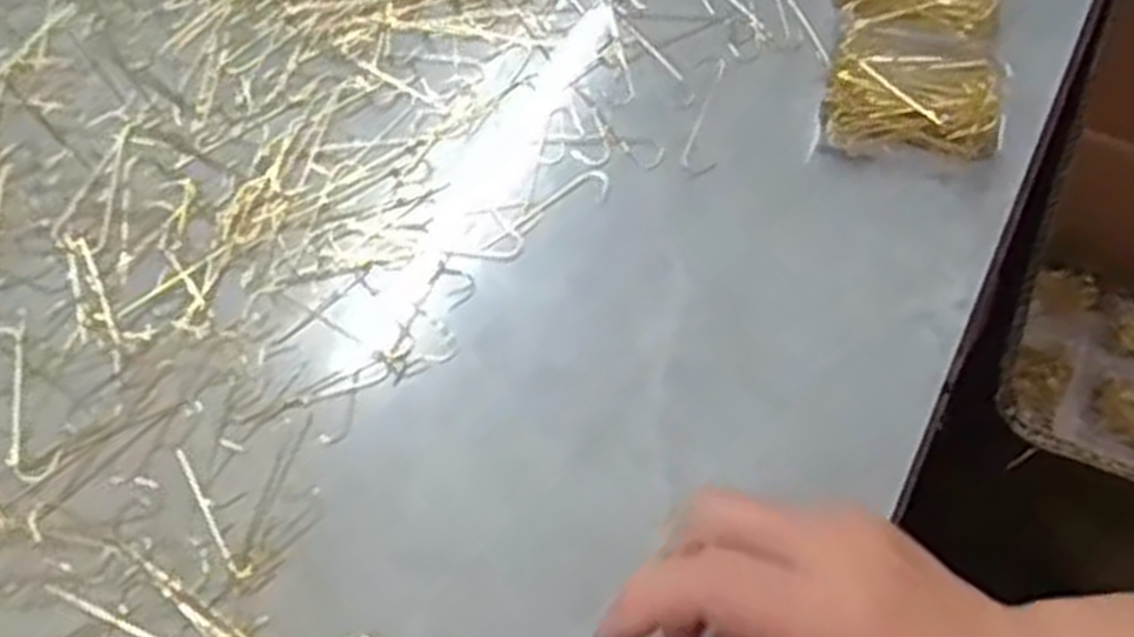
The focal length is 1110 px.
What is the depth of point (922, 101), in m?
0.453
